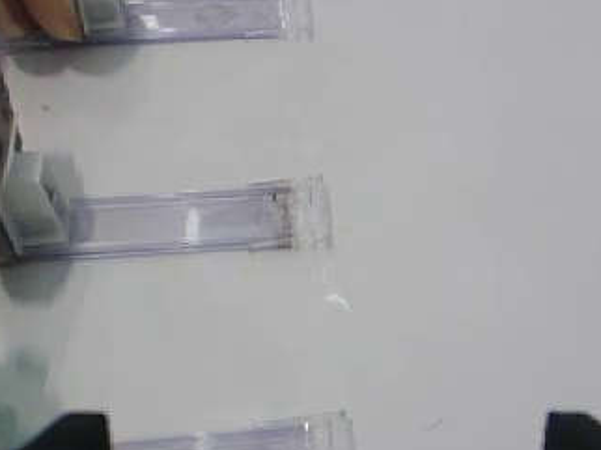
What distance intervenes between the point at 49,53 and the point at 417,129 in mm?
185

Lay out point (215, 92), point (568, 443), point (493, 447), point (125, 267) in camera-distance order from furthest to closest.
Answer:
point (215, 92)
point (125, 267)
point (493, 447)
point (568, 443)

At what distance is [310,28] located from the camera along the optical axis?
0.479 m

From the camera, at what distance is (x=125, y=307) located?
0.360 meters

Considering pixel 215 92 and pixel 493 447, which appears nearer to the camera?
pixel 493 447

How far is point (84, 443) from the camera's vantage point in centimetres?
10.7

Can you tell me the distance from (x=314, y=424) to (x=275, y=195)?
116mm

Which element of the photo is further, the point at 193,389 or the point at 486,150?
the point at 486,150

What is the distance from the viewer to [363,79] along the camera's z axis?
1.488 ft

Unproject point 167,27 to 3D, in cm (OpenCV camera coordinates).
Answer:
(-6.8, -10.1, 47.8)

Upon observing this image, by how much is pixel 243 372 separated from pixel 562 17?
271mm

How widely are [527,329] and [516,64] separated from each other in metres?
0.163

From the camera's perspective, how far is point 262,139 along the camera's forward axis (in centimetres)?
42.6

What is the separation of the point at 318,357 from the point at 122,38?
213 mm

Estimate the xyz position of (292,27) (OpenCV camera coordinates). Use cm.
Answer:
(-0.4, -10.2, 48.0)

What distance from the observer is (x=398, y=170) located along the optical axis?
41.3 cm

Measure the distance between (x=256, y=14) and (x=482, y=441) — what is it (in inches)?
10.45

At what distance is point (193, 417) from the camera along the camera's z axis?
0.328 metres

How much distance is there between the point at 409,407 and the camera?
0.329 metres

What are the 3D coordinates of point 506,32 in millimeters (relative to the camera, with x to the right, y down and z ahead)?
(107, -99, 477)

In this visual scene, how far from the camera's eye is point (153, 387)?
13.23 inches

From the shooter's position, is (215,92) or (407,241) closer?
(407,241)

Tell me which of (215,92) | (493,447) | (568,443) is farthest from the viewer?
(215,92)
